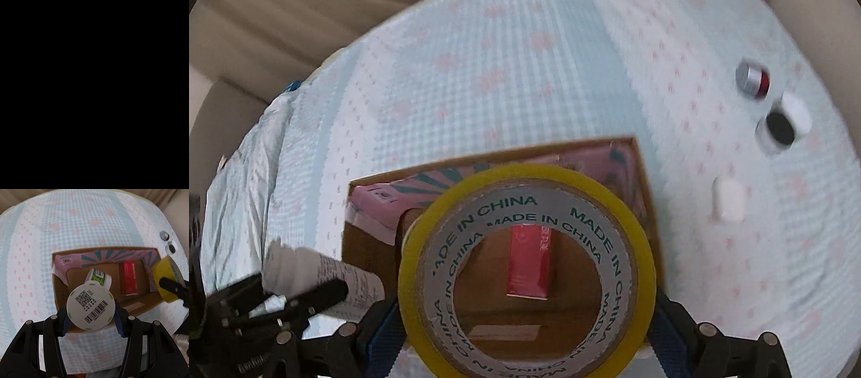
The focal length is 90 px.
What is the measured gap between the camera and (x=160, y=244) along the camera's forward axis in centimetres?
38.1

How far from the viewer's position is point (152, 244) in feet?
1.202

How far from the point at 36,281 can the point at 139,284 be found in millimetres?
385

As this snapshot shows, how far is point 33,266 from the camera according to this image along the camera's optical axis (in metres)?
0.271

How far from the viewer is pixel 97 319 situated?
8.0 cm

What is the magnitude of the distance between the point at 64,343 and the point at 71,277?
0.767 ft

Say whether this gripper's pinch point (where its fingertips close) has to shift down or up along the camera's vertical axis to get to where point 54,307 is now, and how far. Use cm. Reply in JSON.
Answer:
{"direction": "down", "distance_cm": 5.2}

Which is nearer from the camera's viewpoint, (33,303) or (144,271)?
(33,303)

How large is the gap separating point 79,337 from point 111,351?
15.0cm

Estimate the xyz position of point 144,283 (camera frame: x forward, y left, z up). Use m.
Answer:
(0.324, -0.202, -0.004)

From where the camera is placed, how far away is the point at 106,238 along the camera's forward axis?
325mm

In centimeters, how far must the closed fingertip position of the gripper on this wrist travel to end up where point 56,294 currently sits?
9.6

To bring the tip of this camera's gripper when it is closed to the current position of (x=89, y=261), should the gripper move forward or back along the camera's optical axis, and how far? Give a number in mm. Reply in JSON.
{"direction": "forward", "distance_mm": 128}

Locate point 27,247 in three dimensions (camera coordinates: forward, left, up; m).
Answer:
(0.271, 0.275, 0.146)

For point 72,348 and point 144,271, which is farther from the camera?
point 144,271

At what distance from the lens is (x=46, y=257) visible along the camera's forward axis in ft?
0.925

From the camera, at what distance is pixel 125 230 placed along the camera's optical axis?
0.346 meters

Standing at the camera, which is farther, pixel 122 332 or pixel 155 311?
pixel 155 311

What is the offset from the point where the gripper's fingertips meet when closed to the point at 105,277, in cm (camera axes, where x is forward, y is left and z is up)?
(10.7, -3.2, 4.7)

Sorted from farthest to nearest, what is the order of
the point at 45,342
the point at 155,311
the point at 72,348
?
1. the point at 155,311
2. the point at 72,348
3. the point at 45,342

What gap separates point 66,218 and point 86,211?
0.348ft

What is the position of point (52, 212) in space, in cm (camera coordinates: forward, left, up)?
(30.1, 20.6, 34.9)

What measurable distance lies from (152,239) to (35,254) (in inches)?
22.38

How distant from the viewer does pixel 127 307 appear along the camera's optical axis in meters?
0.248

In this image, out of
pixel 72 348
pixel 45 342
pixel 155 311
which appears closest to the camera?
pixel 45 342

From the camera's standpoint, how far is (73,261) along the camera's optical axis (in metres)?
0.233

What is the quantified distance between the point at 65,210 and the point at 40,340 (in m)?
0.587
